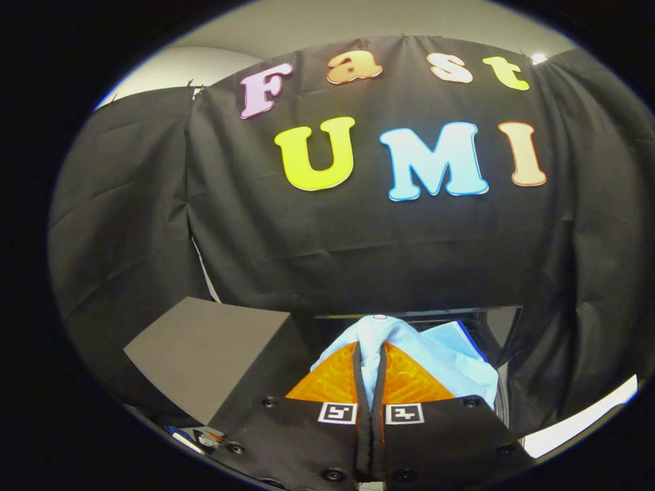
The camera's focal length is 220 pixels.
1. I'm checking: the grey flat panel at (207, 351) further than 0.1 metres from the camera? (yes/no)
Yes.
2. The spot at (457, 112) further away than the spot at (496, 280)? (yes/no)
No.
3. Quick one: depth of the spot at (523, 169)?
0.523 metres.
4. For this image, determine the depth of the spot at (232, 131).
0.793 metres.
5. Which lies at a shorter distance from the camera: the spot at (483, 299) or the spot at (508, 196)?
The spot at (508, 196).
